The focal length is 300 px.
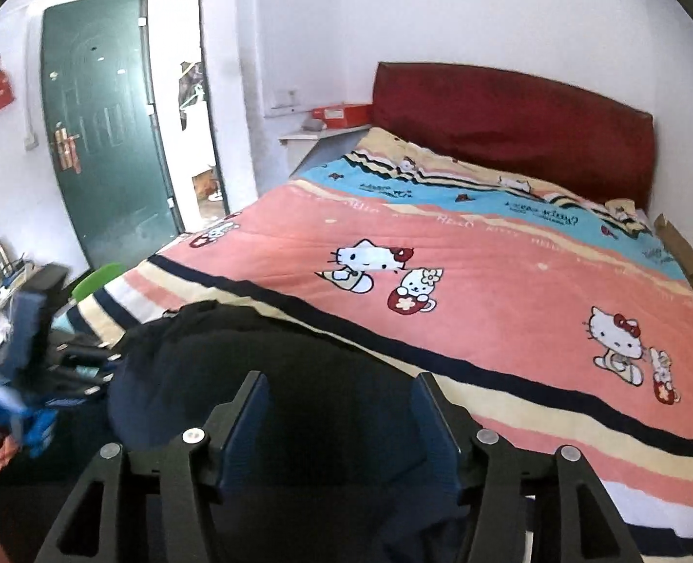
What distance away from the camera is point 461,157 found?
4.122ft

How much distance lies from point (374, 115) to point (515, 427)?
1523mm

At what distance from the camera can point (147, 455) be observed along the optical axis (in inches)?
2.56

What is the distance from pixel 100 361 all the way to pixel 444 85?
1.537 meters

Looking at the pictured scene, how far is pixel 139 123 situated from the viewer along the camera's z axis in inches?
55.47

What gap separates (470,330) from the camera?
1.491ft

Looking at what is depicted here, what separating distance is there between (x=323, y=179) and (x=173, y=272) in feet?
2.260

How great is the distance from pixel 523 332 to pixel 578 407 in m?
0.164

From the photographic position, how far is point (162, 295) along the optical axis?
20.74 inches

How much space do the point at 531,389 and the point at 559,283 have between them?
0.317 m

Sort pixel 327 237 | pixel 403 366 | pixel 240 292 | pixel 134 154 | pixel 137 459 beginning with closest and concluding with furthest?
pixel 137 459 < pixel 403 366 < pixel 240 292 < pixel 327 237 < pixel 134 154

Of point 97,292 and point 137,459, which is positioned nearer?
point 137,459

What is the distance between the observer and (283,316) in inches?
18.81

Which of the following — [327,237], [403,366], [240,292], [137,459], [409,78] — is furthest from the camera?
[409,78]

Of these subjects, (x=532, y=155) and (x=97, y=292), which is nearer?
(x=97, y=292)

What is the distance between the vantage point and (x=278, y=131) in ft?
4.273

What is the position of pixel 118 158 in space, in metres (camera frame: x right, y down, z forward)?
(-1.413, -0.806, 1.369)

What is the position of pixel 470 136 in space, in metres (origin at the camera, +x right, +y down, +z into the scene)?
(0.566, -0.676, 1.189)

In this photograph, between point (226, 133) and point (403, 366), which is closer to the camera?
point (403, 366)

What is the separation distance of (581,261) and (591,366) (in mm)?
376

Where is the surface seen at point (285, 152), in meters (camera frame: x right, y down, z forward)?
(-0.296, -0.645, 1.385)

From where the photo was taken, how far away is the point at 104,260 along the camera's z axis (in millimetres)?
1495

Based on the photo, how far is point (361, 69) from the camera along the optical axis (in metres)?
1.400
